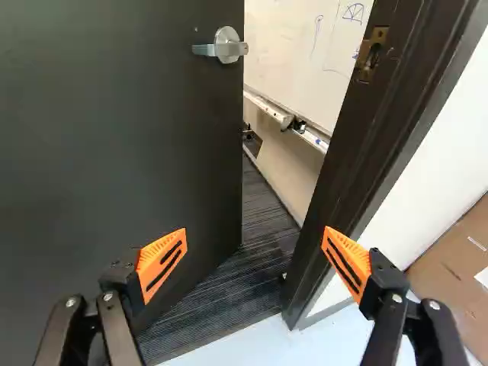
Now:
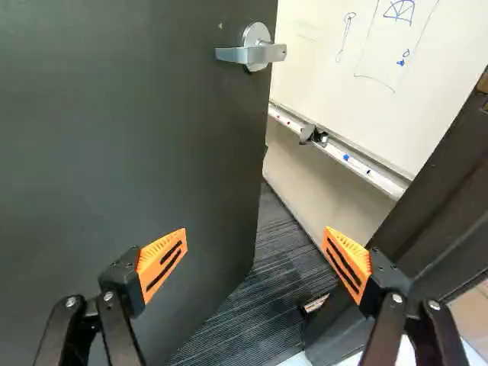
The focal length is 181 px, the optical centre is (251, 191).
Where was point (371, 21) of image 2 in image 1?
[334, 23]
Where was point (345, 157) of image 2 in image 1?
[317, 141]
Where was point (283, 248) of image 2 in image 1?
[270, 229]
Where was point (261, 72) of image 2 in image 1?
[233, 64]
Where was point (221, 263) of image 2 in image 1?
[208, 230]
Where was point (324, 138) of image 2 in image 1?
[302, 126]
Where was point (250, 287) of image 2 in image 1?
[237, 260]
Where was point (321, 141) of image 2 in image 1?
[300, 129]
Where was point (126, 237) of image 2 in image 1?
[127, 184]
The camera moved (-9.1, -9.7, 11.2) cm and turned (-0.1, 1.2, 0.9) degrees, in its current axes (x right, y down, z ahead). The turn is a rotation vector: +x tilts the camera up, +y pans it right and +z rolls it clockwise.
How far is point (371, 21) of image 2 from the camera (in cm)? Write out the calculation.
Same point in image 1: (334, 23)
Lens distortion: too large to triangulate
Depth by eye: about 53.2 cm
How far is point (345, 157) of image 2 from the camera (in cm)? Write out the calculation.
Same point in image 1: (317, 141)
Lens distortion: small
Without the rotation = (317, 141) rotated by (0.1, -1.2, -0.9) degrees = (312, 140)
Disparity in x = 312 - 345 = -33 px
Pixels from centre = 312 - 251 = 61 px
Depth = (focal length * move right - pixels from centre * move ahead) / disparity = (181 * (-9.1) - 61 * 11.2) / (-33) = (-1647.1 - 683.2) / (-33) = -2330.3 / (-33) = 70.6 cm
